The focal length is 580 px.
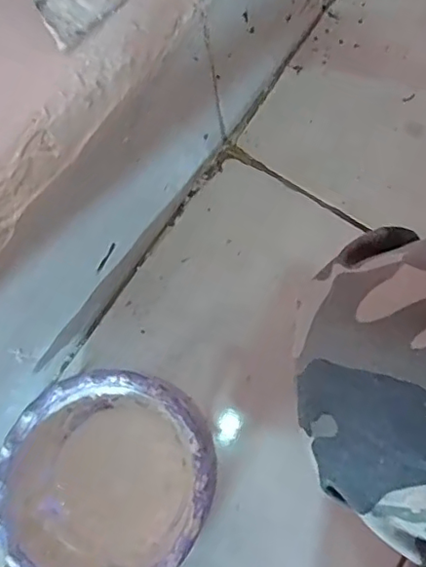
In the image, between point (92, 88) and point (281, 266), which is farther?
point (281, 266)

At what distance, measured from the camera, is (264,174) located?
466 millimetres

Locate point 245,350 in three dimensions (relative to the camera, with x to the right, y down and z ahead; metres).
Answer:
(0.025, 0.046, 0.439)

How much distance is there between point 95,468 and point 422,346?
0.867 ft

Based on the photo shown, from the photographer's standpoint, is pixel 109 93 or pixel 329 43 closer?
pixel 109 93

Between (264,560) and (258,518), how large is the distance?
0.026 m

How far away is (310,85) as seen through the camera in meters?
0.480

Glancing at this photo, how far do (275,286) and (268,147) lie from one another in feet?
0.394

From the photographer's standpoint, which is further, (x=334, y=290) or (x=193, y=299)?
(x=193, y=299)

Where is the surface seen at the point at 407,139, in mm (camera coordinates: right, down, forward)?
(166, -123, 470)

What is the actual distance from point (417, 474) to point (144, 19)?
0.831 ft

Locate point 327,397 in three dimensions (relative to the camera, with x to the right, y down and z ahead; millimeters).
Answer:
(51, 48, 261)

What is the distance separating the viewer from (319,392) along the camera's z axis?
0.266m

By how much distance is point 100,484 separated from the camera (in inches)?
16.53

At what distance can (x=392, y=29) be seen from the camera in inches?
19.15

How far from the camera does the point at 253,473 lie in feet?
1.370

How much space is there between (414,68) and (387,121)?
57 millimetres

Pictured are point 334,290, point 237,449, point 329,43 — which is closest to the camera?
point 334,290

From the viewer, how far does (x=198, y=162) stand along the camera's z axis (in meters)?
0.440

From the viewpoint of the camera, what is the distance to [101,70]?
0.947 ft

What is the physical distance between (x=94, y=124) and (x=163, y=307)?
188mm

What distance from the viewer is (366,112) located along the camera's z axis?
476mm

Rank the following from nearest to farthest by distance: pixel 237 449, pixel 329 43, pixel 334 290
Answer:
pixel 334 290 < pixel 237 449 < pixel 329 43
